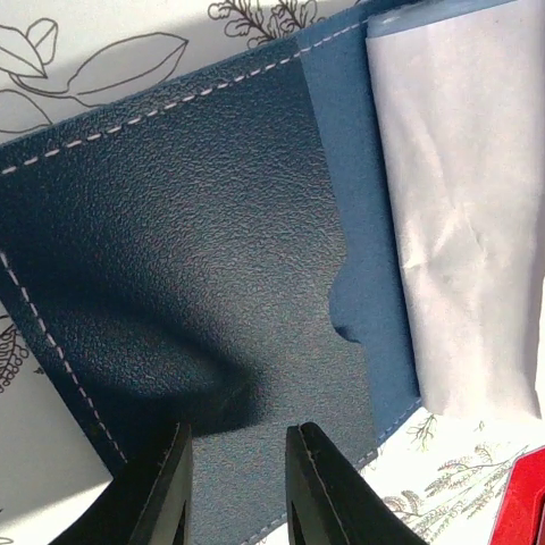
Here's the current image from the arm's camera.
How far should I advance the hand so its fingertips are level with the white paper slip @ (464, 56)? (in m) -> 0.022 m
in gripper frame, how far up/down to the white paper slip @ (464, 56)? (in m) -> up 0.069 m
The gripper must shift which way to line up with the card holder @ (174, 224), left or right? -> left
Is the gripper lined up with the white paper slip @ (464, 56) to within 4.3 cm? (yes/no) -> no
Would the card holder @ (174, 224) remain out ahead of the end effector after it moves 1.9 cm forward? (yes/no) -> no
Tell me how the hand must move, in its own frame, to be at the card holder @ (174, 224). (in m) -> left 0.012 m, then up 0.043 m, then forward 0.008 m
